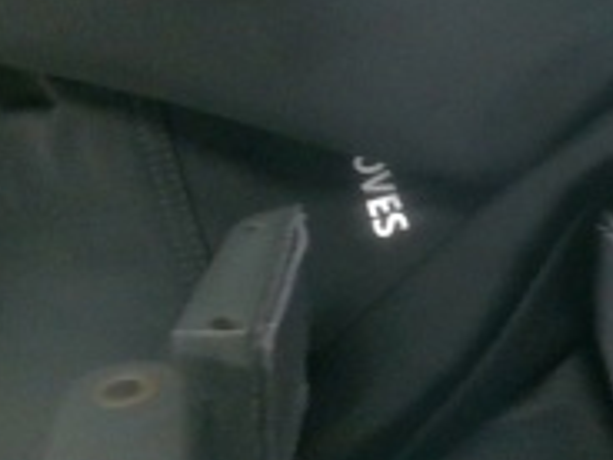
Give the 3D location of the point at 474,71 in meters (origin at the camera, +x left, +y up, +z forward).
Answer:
(-0.025, 0.024, 0.106)

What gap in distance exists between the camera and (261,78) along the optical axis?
0.405ft

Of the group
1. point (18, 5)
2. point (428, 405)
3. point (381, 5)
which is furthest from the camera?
point (18, 5)

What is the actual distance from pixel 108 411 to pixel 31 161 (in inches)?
4.03

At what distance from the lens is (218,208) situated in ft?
0.444

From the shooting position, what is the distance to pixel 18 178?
6.16 inches

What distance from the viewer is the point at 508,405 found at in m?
0.095

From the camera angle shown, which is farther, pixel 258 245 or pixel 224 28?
pixel 224 28

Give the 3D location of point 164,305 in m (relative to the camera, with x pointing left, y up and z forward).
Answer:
(0.024, -0.013, 0.129)

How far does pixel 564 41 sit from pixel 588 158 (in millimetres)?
18

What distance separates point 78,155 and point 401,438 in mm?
91

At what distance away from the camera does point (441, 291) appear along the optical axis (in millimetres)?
99

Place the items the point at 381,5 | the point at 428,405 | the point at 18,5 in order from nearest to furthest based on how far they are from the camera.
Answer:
the point at 428,405 → the point at 381,5 → the point at 18,5

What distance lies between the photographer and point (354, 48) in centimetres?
11.8

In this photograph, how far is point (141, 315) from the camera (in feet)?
0.426

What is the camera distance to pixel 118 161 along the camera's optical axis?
0.144 metres

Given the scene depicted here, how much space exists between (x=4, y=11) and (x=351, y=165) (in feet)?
0.267

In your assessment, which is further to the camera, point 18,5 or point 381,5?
point 18,5

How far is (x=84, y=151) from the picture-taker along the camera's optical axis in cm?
14.9

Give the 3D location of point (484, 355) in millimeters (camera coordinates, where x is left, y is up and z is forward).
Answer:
(-24, -17, 94)

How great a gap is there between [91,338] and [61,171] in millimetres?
39

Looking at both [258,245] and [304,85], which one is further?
[304,85]
